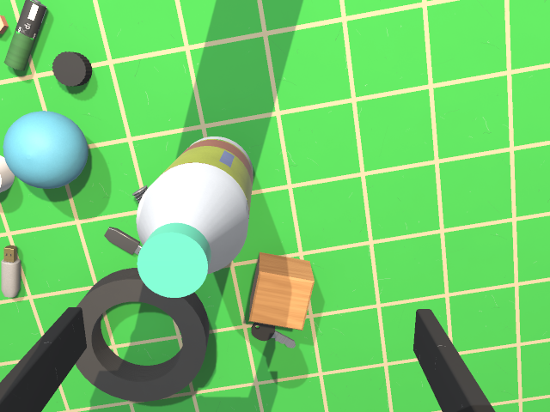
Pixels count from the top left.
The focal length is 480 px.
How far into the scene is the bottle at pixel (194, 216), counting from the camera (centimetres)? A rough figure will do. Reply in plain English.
That's 22 centimetres.
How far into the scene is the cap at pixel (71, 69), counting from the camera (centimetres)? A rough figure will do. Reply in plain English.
That's 35 centimetres.
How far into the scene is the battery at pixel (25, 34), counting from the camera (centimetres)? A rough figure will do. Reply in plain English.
That's 34 centimetres.
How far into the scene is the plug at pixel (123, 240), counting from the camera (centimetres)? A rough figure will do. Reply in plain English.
That's 39 centimetres.
